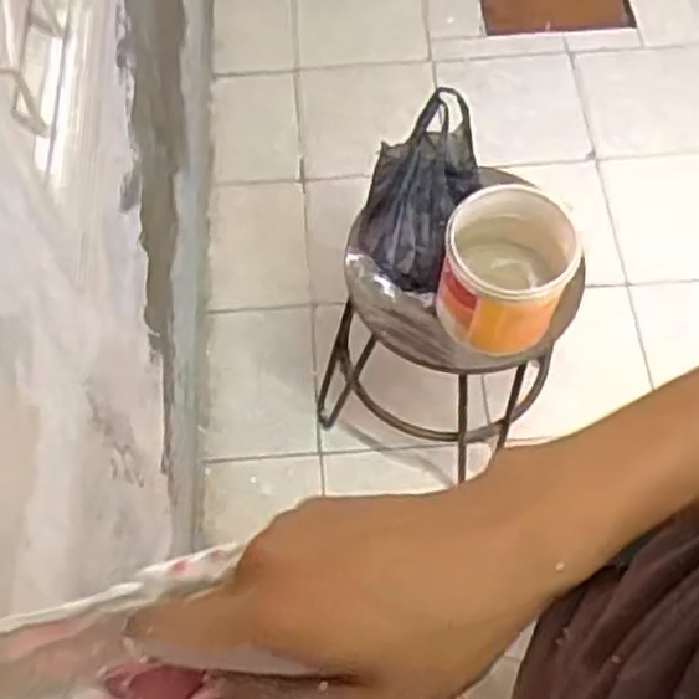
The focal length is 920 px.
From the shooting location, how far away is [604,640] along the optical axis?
43.4 centimetres

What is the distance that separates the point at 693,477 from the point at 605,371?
1462 mm

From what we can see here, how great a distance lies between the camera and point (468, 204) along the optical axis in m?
1.130

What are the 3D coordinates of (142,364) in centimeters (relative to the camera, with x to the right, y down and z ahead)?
(-28.4, 2.0, 125.2)

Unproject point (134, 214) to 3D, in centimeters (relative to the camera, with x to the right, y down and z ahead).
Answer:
(-28.4, -17.9, 120.8)

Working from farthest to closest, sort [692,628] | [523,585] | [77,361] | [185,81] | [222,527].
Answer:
[185,81], [222,527], [77,361], [692,628], [523,585]

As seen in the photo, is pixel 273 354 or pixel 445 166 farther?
pixel 273 354

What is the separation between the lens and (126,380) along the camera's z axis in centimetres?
112.8

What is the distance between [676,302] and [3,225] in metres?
1.357

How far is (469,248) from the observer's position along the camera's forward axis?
1210 millimetres

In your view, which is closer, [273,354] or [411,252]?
[411,252]

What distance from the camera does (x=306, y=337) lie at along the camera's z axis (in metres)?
1.751

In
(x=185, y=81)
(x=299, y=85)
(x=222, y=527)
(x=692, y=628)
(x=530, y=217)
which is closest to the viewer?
(x=692, y=628)

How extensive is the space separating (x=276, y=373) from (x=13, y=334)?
1019 mm

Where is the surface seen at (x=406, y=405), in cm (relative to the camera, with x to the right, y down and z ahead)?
(9.8, 9.6, 159.5)

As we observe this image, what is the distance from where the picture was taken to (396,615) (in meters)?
0.304

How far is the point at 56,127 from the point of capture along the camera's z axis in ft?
3.179

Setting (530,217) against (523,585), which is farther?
(530,217)

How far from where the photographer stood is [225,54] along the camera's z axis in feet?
6.834

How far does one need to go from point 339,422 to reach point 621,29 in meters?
1.109

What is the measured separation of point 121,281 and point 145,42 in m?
0.588

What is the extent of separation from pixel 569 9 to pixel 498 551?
6.677ft

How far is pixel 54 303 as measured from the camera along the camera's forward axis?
86.1cm
